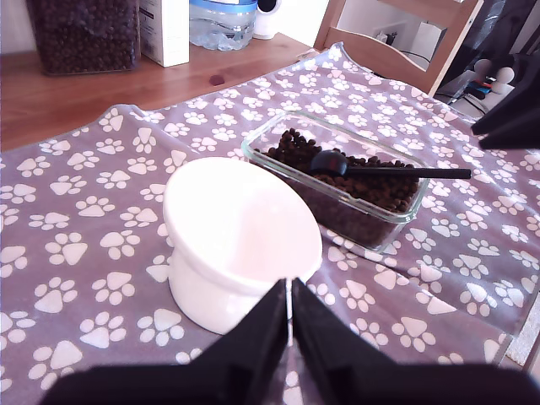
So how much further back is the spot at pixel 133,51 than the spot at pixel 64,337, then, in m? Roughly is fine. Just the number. 0.32
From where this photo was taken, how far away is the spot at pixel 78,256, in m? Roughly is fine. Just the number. 0.33
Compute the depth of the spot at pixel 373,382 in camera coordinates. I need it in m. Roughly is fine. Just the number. 0.05
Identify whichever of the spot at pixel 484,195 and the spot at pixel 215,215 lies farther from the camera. spot at pixel 484,195
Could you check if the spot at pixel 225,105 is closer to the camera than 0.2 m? No.
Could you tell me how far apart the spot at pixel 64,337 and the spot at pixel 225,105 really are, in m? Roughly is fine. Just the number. 0.39
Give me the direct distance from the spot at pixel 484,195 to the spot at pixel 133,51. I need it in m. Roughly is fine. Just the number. 0.55
